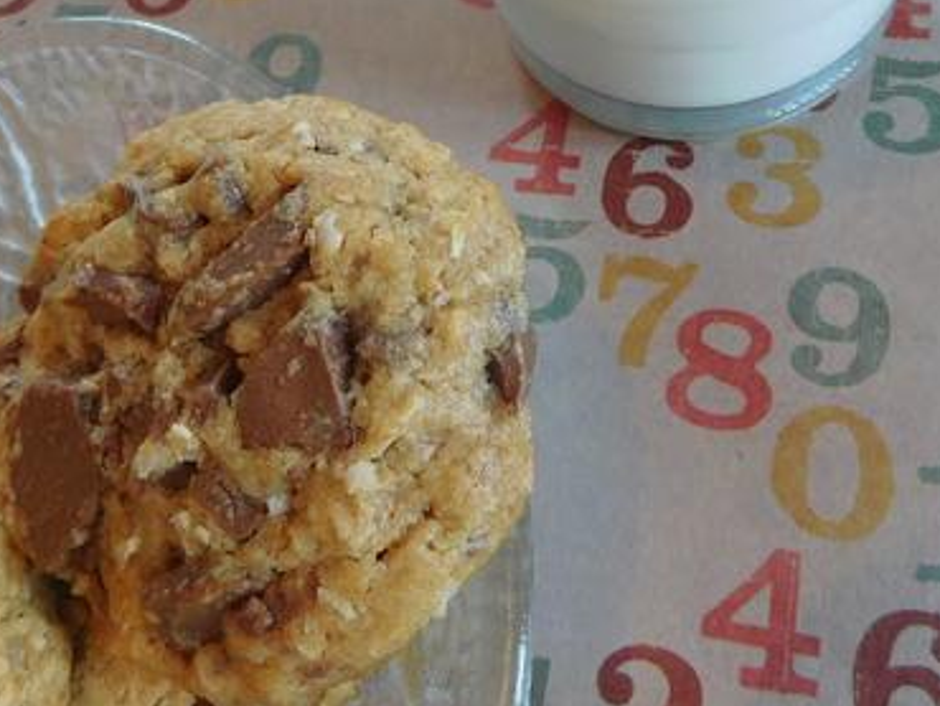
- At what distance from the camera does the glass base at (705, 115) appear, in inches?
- 13 in
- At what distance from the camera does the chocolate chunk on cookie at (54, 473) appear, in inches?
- 10 in
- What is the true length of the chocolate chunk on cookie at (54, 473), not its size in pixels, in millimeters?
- 23 mm
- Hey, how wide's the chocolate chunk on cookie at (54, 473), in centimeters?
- 1 cm
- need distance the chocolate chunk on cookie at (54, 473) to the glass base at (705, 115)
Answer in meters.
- 0.12 m
